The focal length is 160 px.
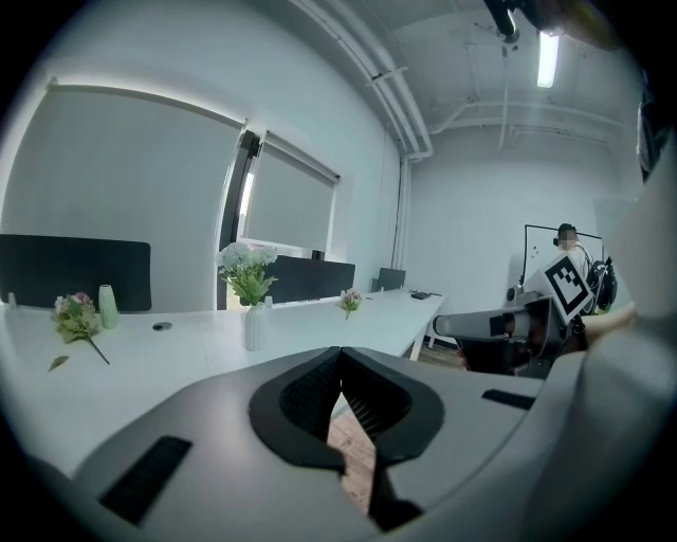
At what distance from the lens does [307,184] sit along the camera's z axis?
108.8 centimetres

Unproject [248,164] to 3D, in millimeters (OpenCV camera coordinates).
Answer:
(-549, -651, 799)

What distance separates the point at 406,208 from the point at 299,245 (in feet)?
5.702

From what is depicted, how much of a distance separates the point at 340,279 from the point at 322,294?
179mm

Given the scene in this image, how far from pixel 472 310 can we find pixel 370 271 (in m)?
1.551

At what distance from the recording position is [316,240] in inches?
48.83

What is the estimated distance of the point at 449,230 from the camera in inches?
75.32

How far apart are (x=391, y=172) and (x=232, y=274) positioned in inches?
83.97

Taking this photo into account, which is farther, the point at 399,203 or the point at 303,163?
the point at 399,203

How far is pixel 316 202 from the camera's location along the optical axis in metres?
1.183

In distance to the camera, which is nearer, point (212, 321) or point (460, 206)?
point (212, 321)

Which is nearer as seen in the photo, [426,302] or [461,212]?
[426,302]

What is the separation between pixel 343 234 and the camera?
4.137 ft

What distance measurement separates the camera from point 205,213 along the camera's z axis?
0.602m

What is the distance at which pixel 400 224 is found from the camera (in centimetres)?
204.3

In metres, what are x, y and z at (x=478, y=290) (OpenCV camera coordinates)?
(1.844, 0.259, 1.693)

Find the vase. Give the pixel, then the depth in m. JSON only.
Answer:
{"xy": [254, 326], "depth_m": 0.367}

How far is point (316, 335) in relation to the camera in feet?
1.757
